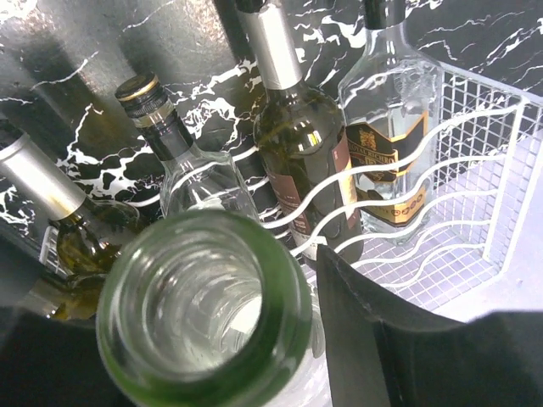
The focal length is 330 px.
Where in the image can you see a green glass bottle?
[204,305]

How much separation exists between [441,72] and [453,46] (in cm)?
10.8

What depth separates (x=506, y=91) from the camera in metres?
0.231

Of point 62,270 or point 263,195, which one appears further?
point 263,195

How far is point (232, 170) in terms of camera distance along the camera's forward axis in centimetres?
25.9

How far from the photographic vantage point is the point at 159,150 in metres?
0.227

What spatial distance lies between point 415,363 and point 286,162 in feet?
0.726

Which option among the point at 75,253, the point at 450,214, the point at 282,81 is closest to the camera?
the point at 282,81

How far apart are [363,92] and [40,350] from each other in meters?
0.267

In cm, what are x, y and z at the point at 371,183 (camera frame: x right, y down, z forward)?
(9.3, -2.2, 31.3)

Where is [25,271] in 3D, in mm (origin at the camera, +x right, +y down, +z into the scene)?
(-113, 30, 151)

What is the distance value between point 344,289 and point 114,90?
0.237m

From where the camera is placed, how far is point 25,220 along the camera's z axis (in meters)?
0.284

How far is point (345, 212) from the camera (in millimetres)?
306

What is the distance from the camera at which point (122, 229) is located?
0.261 meters

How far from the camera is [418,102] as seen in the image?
10.15 inches

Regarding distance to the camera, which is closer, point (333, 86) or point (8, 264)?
point (8, 264)

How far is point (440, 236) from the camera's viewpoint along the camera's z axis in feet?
1.153

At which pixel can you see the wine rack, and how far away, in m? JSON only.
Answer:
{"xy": [462, 254], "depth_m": 0.356}
